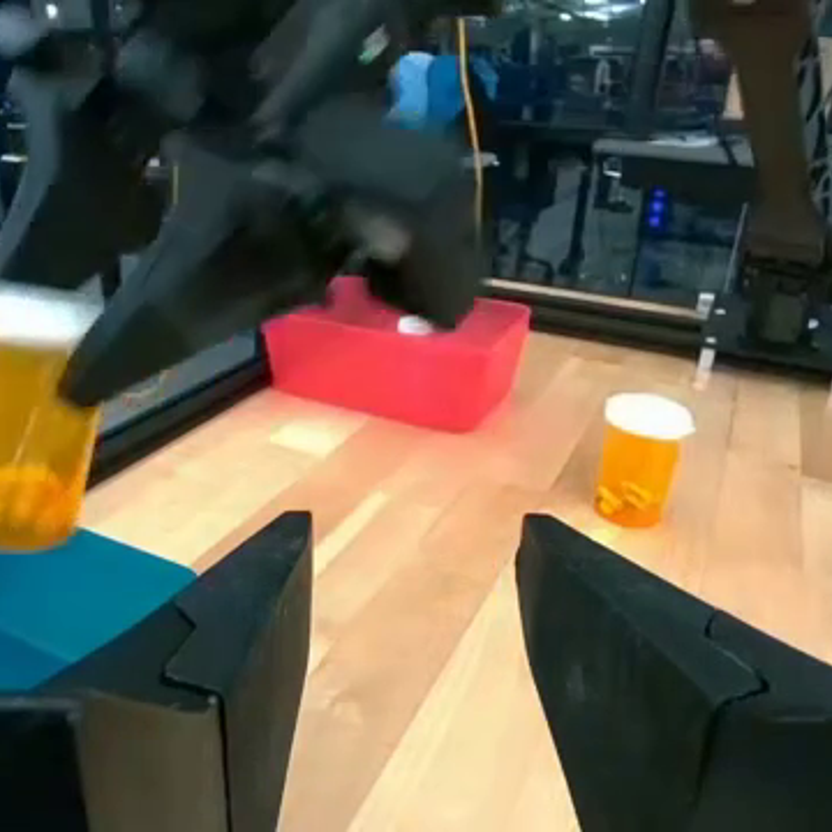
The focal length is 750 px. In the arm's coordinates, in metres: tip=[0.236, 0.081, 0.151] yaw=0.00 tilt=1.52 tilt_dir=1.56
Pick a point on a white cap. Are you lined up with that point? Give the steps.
White cap: at (645, 414)
Spot straight below the gripper: below the picture
Gap right in the picture ~ 0.160 m
Gap up in the picture ~ 0.293 m
Picture right, in the arm's axes = (cos(yaw), sin(yaw)) = (cos(0.00), sin(0.00)) = (1.000, 0.000)
Picture up, in the arm's axes = (-sin(yaw), cos(yaw)) = (0.000, 1.000)
Move = gap right * picture right + gap up * picture up = 0.160 * (1.000, 0.000) + 0.293 * (0.000, 1.000) = (0.160, 0.293) m
Target = tip + move = (0.236, 0.081) + (0.160, 0.293) = (0.396, 0.374) m
Distance to move = sqrt(0.160**2 + 0.293**2) = 0.334 m
Lined up (within 0.02 m)? 0.334 >= 0.02, so no
